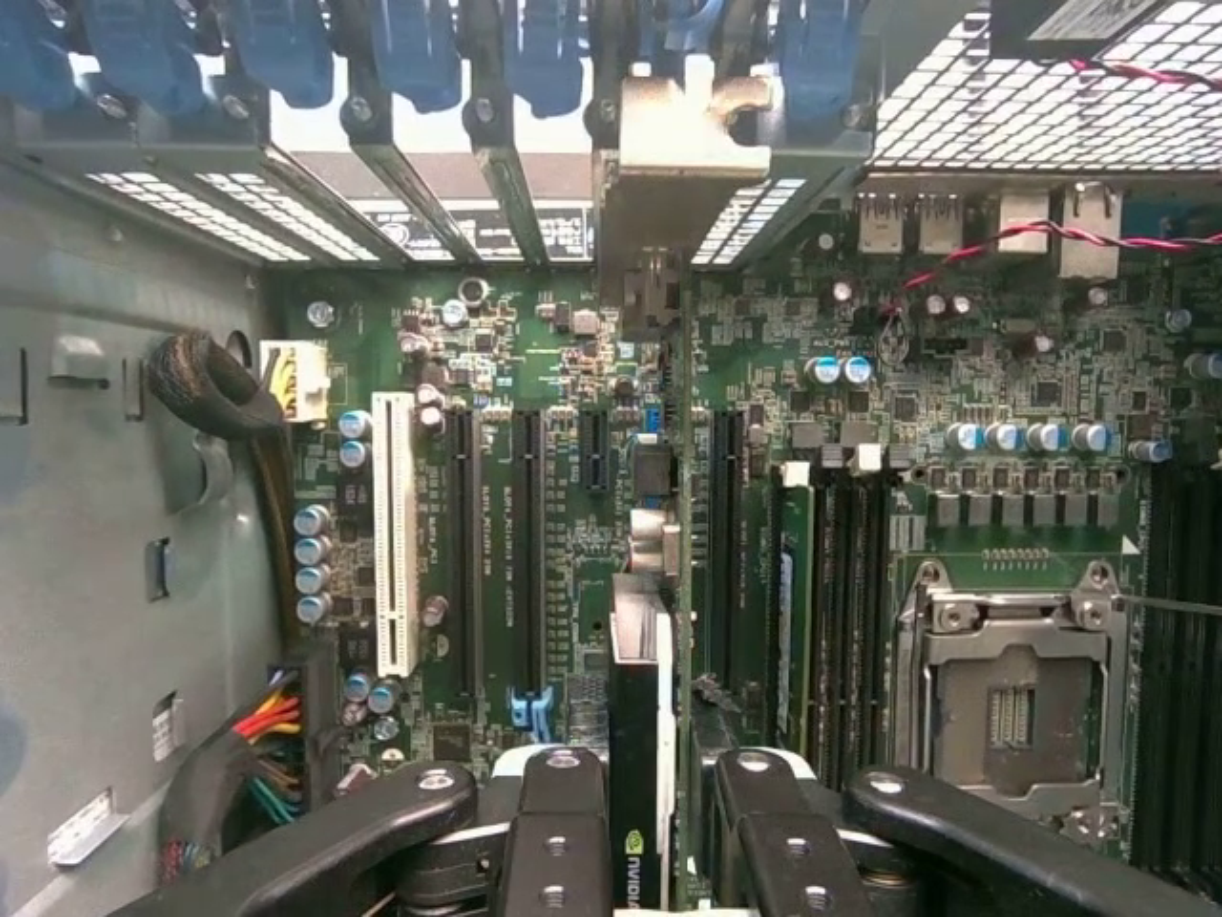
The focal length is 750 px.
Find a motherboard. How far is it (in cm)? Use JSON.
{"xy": [913, 467], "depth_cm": 23.9}
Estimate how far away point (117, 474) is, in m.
0.163
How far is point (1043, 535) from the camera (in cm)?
24.1
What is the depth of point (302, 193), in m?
0.153
